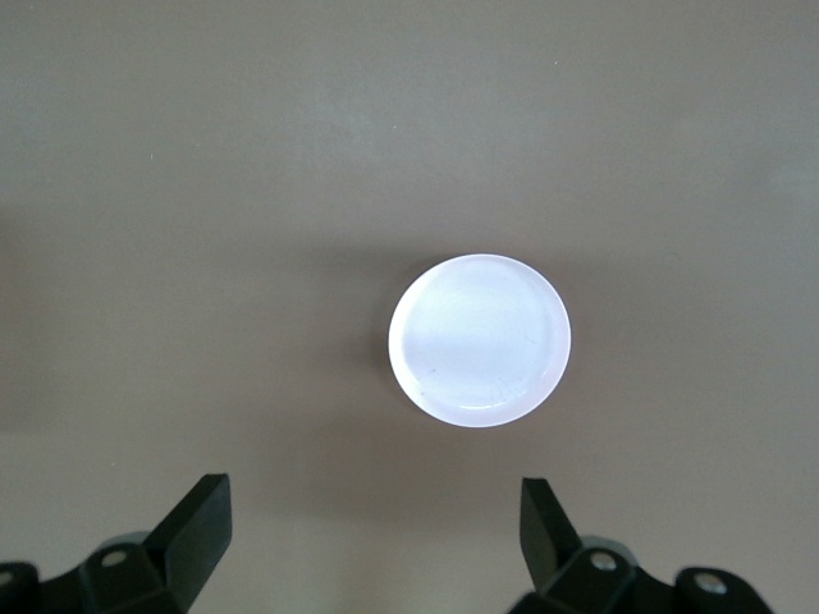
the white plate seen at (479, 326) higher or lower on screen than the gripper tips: higher
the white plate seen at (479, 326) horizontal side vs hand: right
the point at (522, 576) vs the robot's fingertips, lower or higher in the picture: lower
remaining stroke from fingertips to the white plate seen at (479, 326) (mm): 356
